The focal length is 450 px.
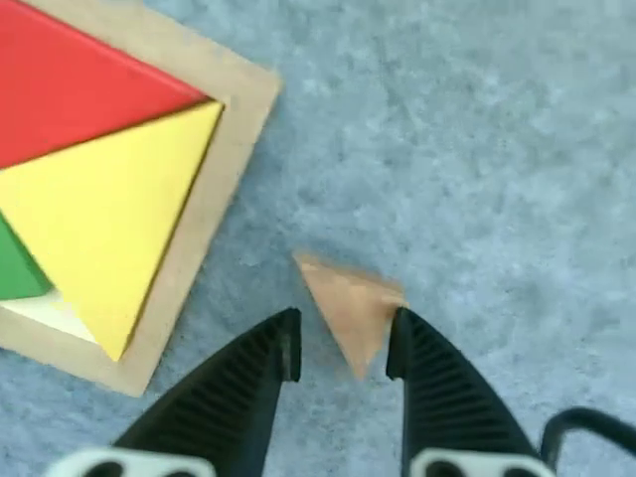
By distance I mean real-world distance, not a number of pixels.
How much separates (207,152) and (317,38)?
0.04 meters

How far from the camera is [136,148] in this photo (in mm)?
108

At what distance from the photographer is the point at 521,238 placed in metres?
0.12

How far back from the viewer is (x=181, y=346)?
0.15 meters

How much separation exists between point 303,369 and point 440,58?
0.343 feet

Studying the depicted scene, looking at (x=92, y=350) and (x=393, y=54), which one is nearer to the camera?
(x=393, y=54)

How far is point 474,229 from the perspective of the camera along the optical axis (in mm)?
122

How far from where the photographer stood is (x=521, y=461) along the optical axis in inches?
2.88

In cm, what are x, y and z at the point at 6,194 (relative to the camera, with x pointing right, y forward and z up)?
(-8.3, 11.6, 1.2)

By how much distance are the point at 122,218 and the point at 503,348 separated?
118 millimetres

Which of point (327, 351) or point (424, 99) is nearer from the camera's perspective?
point (424, 99)

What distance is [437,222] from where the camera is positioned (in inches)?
4.81

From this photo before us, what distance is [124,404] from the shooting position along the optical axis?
0.17 m

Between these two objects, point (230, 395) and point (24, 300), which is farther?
point (24, 300)

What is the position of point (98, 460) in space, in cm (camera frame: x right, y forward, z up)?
(-3.7, 7.1, -3.5)

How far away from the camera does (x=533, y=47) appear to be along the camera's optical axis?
0.10 metres

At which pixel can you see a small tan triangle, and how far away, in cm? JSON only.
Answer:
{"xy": [351, 298], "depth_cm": 12.7}

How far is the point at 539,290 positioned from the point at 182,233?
0.10 meters
